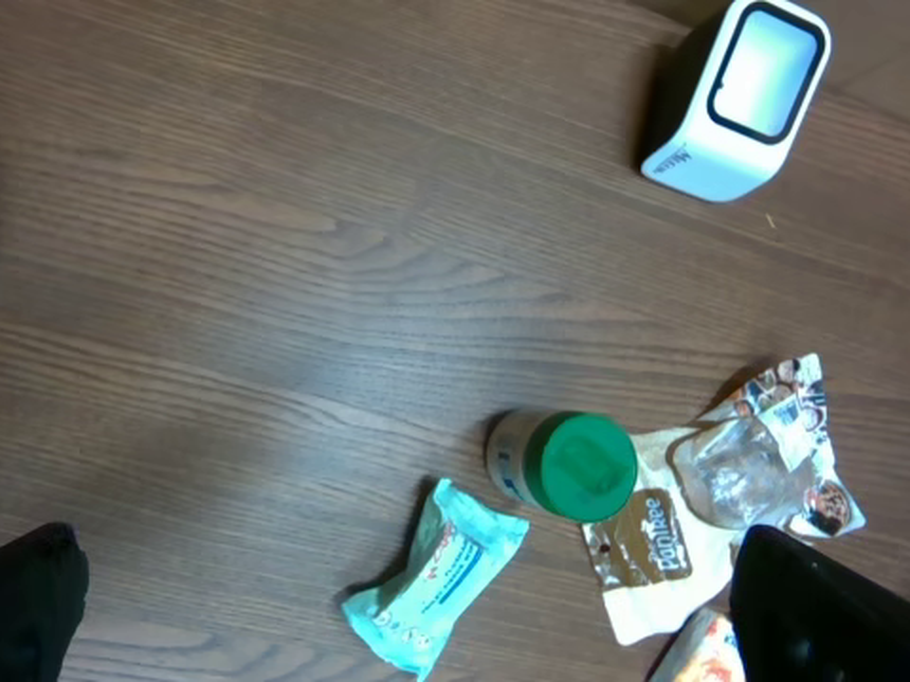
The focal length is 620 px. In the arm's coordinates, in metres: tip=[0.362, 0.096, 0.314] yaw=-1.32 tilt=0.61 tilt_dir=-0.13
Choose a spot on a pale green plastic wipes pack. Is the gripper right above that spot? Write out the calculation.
Pale green plastic wipes pack: pixel (402, 614)
Going straight down, the gripper lands at: (261, 440)
Error right in the image ≈ 0.088 m
Error up in the image ≈ -0.107 m
Image right, in the arm's axes = (cos(yaw), sin(yaw)) = (cos(-1.32), sin(-1.32)) = (0.248, -0.969)
Image up, in the arm's axes = (-sin(yaw), cos(yaw)) = (0.969, 0.248)
Move = error right × image right + error up × image up = 0.088 × (0.248, -0.969) + (-0.107) × (0.969, 0.248) = (-0.082, -0.112) m
New position = tip + move = (0.362, 0.096) + (-0.082, -0.112) = (0.280, -0.016) m
Length of the move = √((-0.082)² + (-0.112)²) = 0.139 m
Lined up (within 0.02 m)? 0.139 ≥ 0.02, so no
